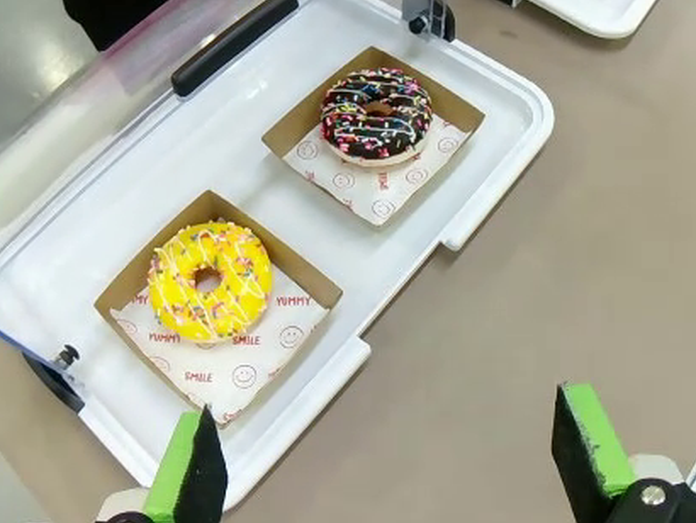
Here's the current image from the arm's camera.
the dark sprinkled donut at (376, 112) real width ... 3.6 inches
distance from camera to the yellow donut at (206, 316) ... 16.8 inches
